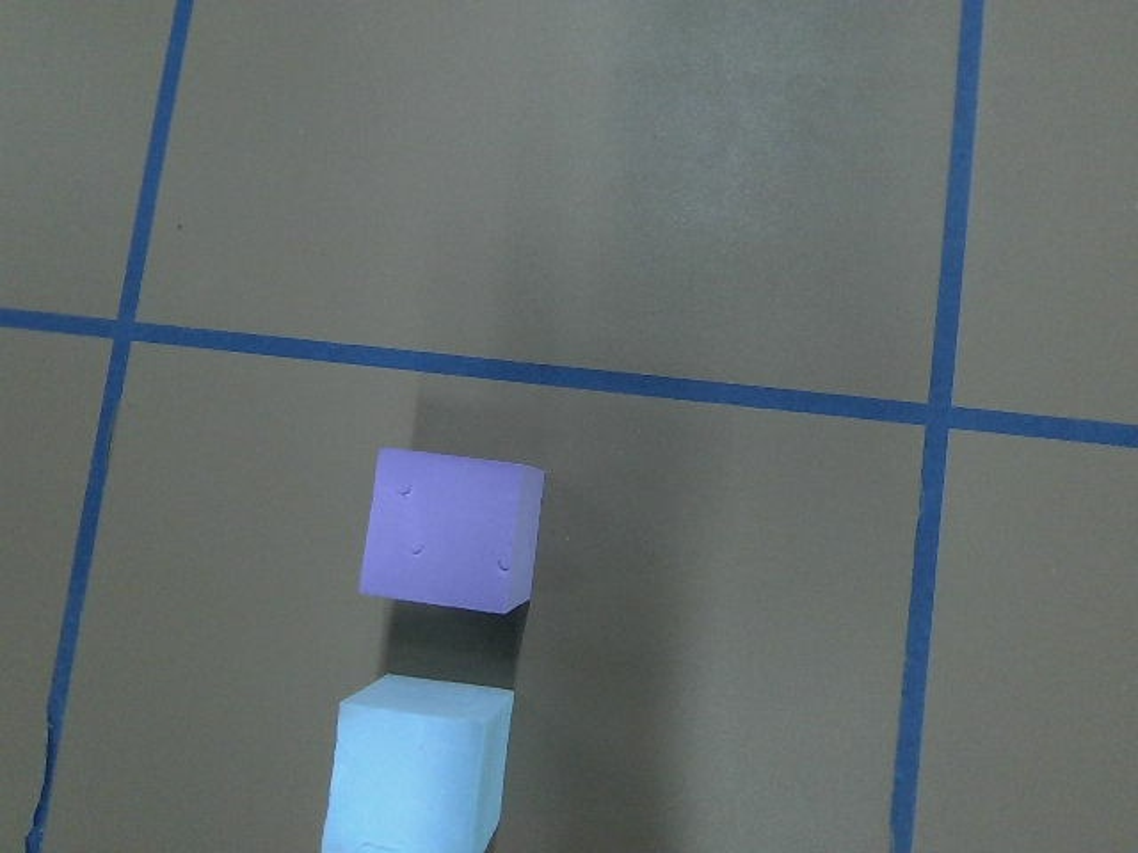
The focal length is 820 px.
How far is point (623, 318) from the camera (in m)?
0.39
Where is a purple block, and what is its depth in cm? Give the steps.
Position in the image: (452, 532)
Opposite edges: (443, 604), (462, 458)
Span in pixels = √((462 - 443)² + (604 - 458)²) = 147 px
Physical span ≈ 5.9 cm
Depth = focal length × physical span / span in pixels = 820 × 5.9 / 147 = 32.9 cm
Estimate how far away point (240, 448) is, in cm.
41.1
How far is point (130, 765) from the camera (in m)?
0.40
